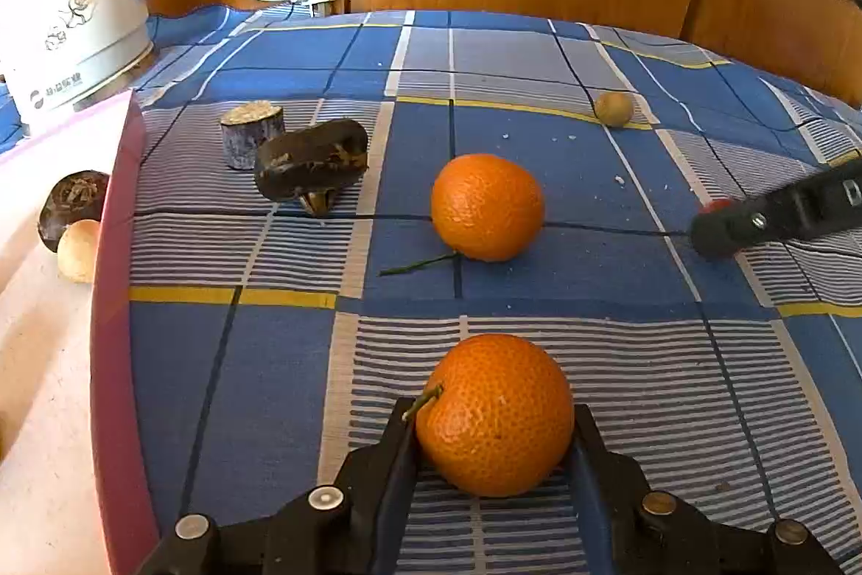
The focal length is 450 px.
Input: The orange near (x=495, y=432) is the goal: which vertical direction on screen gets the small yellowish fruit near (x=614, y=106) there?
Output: down
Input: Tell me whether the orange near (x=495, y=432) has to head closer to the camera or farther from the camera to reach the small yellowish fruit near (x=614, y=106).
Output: farther
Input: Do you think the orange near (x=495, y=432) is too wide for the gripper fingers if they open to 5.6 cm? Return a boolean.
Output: false
